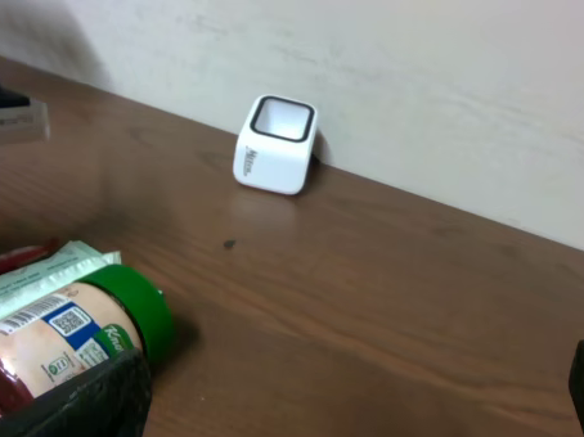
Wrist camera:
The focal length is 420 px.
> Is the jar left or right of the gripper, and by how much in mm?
Around 133 mm left.
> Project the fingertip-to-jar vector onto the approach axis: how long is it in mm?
The jar: 109 mm.
